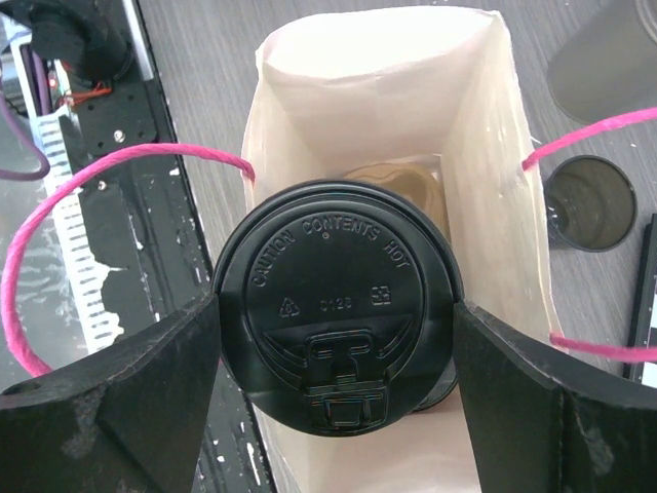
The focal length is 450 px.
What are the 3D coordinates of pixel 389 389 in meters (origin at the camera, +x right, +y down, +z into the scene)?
(0.020, 0.046, 0.140)

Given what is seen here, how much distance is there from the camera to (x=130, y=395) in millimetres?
83

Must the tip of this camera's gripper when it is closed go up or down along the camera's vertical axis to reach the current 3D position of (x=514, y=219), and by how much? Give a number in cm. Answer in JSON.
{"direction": "up", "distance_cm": 3.2}

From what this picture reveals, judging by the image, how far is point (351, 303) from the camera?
0.140 metres

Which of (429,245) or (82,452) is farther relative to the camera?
(429,245)

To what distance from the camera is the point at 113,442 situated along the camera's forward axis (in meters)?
0.077

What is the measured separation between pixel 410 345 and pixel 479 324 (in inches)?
1.19

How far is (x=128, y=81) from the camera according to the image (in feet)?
1.511

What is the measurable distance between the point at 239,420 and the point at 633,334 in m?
0.415

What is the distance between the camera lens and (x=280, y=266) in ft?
0.462

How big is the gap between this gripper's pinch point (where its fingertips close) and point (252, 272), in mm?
30

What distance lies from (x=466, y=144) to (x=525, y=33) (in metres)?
0.341

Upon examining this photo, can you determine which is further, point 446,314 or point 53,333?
point 53,333

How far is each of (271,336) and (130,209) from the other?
0.364 m

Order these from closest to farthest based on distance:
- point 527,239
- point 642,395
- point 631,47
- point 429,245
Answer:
point 642,395 → point 429,245 → point 527,239 → point 631,47

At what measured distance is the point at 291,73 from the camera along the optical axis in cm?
22.5

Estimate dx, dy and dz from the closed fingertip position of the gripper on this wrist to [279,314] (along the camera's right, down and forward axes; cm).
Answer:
(-1.8, 0.2, -0.8)

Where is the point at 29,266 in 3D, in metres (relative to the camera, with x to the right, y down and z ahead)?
(-0.288, 0.019, 0.436)

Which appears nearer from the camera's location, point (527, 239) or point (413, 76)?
point (527, 239)

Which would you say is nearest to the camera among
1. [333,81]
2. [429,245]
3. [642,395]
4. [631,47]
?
[642,395]

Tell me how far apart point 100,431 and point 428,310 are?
0.314ft

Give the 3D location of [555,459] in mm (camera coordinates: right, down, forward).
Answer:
(39, 36, 73)

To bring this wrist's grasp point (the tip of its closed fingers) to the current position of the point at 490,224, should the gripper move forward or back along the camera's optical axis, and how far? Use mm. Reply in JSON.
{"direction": "forward", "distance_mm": 82}

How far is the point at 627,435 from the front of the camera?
54mm

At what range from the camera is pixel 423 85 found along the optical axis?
24.1cm

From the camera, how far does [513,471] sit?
9.1 centimetres

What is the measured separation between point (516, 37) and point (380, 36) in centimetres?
38.2
